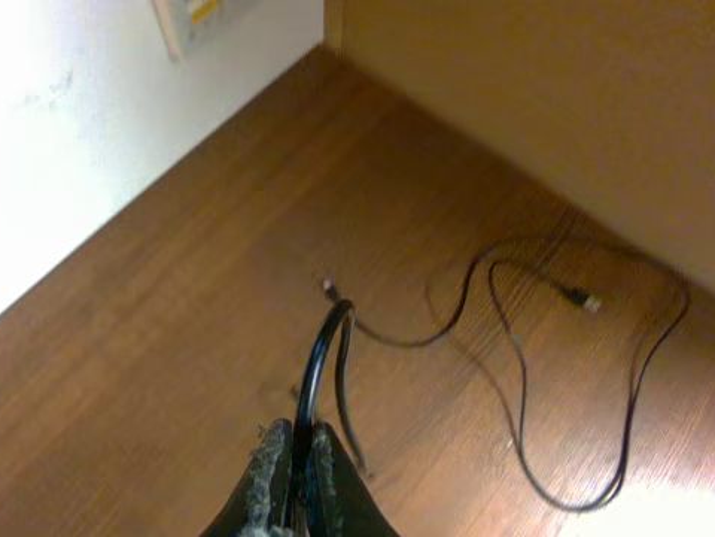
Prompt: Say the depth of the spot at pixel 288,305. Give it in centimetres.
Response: 52.1

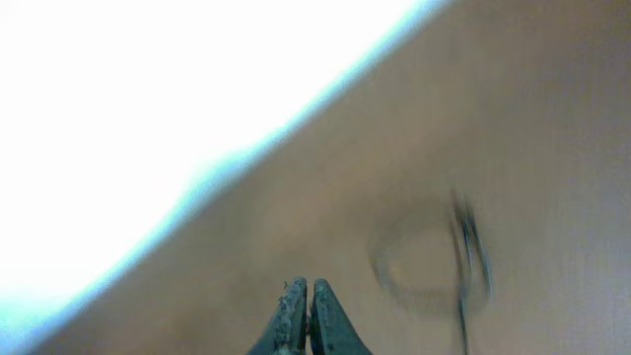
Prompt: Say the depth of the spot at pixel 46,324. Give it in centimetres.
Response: 60.6

